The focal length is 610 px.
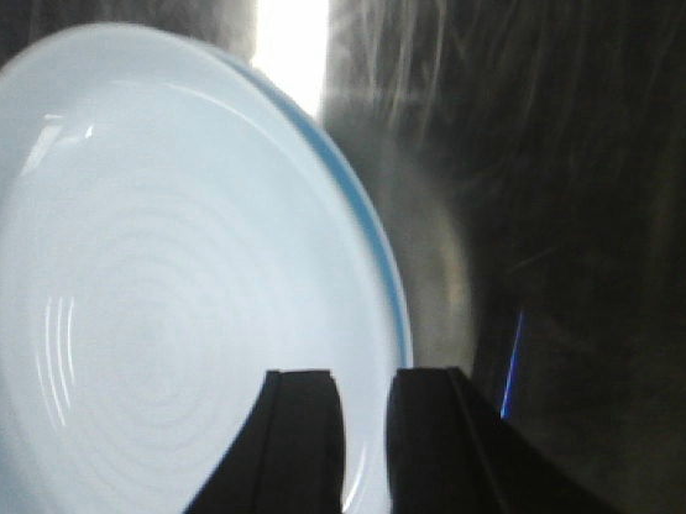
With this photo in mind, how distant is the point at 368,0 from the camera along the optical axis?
6.90 inches

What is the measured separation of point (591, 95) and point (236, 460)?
0.124m

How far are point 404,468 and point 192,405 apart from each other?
13.2 cm

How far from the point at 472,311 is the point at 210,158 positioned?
92 mm

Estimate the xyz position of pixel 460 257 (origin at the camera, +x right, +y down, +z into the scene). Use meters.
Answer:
(0.033, 0.000, 0.171)

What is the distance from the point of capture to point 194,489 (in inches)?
7.83

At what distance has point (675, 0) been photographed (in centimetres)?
14.4

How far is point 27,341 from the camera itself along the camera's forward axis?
227 mm

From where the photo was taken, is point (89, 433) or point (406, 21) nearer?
point (406, 21)

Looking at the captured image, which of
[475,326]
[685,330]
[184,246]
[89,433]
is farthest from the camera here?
[89,433]

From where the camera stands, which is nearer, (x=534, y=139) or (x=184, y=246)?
(x=534, y=139)

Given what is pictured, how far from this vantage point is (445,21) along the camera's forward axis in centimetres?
16.7

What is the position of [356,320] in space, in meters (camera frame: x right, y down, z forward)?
(0.004, 0.018, 0.174)

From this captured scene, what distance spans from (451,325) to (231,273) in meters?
0.069

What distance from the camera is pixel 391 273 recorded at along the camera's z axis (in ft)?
0.573

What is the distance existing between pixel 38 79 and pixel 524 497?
195 millimetres

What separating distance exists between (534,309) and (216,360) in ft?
0.319

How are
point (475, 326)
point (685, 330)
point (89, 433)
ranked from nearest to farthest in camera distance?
point (685, 330), point (475, 326), point (89, 433)

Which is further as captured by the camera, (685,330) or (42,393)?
(42,393)

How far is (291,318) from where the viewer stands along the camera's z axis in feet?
0.598

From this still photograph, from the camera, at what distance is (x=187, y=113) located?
0.192m

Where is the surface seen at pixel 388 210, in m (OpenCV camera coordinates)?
(0.013, -0.014, 0.178)

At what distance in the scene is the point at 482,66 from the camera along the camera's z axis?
0.164 meters
